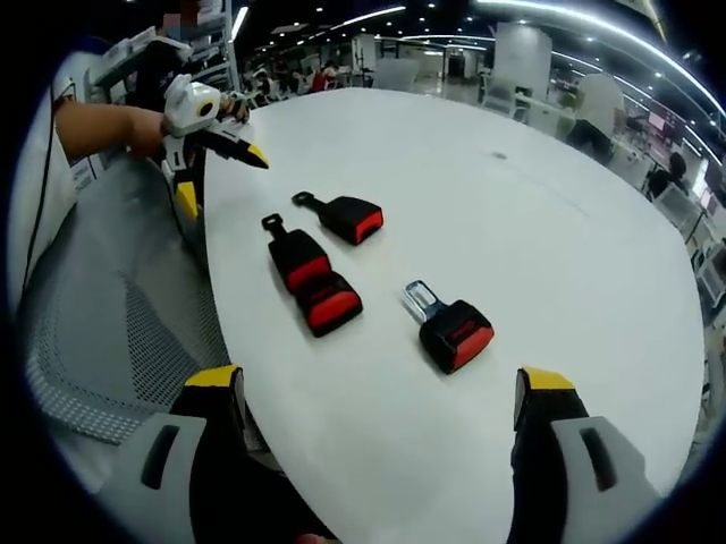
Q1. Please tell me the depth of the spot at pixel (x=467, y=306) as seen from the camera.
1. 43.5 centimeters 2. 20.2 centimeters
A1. 2

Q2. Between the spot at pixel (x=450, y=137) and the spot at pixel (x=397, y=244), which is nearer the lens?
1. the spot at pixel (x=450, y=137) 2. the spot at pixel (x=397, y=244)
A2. 2

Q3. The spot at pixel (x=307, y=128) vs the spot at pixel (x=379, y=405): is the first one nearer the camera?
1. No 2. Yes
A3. 1

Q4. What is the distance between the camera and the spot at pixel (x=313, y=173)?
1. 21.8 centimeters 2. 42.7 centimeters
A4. 2

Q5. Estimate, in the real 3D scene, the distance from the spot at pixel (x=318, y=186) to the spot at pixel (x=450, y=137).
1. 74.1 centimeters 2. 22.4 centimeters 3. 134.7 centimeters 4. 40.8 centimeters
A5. 4

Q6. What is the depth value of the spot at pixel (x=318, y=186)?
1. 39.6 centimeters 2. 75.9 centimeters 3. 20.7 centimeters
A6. 1

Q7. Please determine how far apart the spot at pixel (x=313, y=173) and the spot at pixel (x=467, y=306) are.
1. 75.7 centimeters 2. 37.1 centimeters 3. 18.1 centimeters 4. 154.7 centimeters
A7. 2

